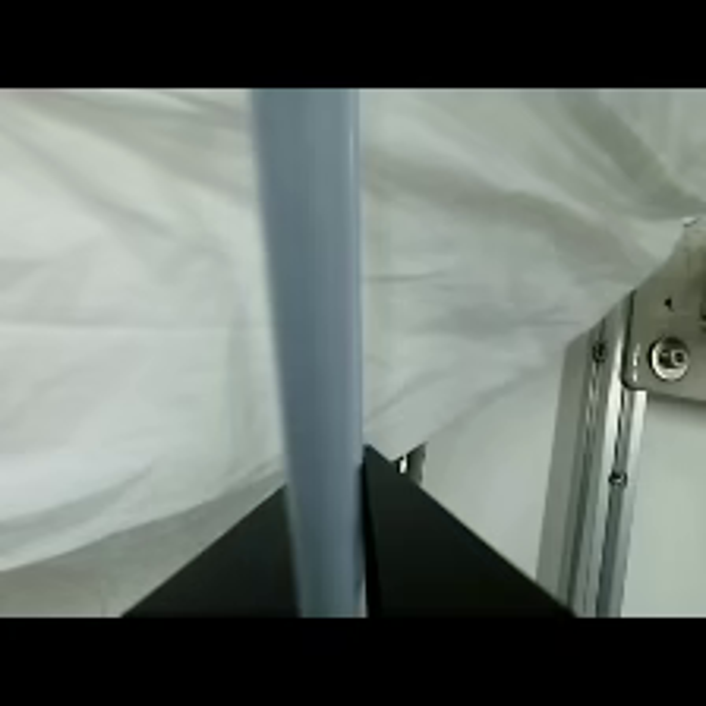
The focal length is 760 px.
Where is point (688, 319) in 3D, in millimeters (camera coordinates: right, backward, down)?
(161, -339, -20)

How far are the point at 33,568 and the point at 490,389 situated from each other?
0.19 m

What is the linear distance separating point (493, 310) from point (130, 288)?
5.83 inches

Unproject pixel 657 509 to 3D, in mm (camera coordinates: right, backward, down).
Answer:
(150, -346, 66)

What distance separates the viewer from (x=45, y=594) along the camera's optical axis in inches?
10.72

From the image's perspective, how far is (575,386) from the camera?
1.100 feet

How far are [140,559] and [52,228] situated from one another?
12.5 centimetres

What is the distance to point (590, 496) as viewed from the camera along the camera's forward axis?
1.094 ft

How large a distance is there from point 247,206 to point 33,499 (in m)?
0.13

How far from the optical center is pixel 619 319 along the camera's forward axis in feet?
1.11

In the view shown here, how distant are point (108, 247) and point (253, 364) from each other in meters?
0.07

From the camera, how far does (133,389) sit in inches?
10.90

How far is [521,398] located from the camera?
1.076 ft

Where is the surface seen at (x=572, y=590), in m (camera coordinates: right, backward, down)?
(0.106, -0.329, 0.099)

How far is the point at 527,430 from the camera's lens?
12.93 inches

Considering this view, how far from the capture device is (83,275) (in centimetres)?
27.4

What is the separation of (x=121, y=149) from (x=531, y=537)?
230 millimetres

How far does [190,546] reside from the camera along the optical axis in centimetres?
28.7
